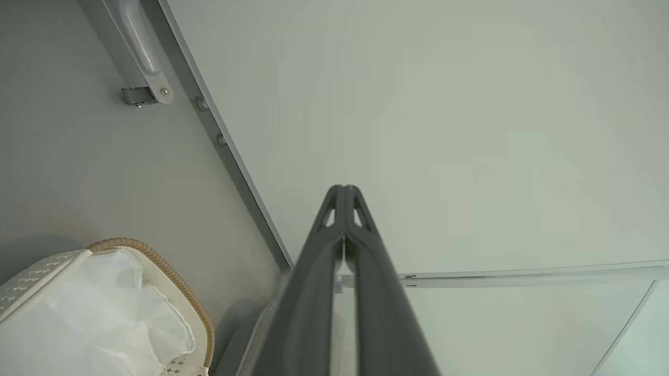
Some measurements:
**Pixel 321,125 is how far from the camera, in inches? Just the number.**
24.0

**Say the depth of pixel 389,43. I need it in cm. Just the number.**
48.4

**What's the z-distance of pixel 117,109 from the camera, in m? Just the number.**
0.478

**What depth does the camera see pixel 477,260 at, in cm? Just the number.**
78.9

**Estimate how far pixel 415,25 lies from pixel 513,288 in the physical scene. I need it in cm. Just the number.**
85.0

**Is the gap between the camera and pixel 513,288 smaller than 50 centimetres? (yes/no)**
no

